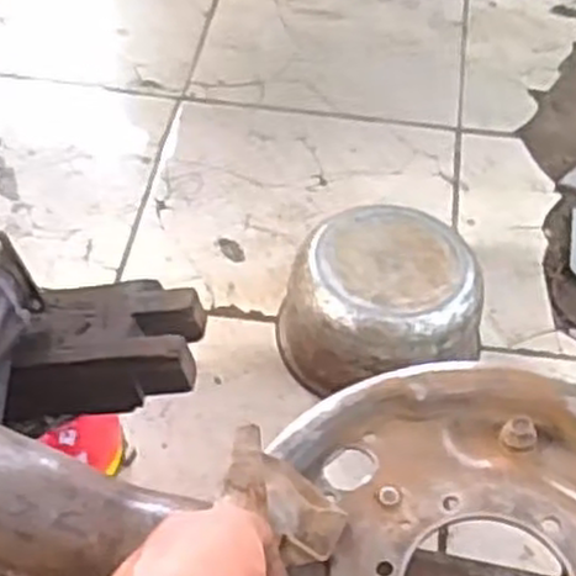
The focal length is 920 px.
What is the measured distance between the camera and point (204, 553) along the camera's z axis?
0.379 metres

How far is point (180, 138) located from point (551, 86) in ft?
1.810

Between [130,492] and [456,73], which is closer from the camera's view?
[130,492]

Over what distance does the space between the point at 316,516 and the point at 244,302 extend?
0.594m

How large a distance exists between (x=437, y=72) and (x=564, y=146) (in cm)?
22.2

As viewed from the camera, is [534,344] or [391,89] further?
[391,89]

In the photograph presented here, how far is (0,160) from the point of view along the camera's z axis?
124.9 cm

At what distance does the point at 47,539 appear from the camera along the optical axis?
1.700ft

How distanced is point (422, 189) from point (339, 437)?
2.389 feet

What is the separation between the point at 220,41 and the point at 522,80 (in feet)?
1.496

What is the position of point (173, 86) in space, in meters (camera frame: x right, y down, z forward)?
(-0.165, -0.285, 1.376)

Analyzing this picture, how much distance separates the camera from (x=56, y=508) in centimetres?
52.6

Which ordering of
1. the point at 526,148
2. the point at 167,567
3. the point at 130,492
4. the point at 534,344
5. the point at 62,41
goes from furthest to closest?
the point at 62,41
the point at 526,148
the point at 534,344
the point at 130,492
the point at 167,567

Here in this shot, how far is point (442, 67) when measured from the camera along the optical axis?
1.411 metres

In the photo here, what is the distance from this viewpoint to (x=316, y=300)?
0.957m

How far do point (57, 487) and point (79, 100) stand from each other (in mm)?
906

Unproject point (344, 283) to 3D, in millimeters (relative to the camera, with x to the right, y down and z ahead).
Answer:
(59, -3, 955)

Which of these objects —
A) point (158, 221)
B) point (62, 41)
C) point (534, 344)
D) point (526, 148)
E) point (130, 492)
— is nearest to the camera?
point (130, 492)

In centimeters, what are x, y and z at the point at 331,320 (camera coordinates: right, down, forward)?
(4.4, 3.4, 94.1)

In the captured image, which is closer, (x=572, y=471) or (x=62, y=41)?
(x=572, y=471)

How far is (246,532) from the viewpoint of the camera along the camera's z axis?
41.2 cm

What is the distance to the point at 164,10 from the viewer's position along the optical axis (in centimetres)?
149.9

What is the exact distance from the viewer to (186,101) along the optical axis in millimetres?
1353
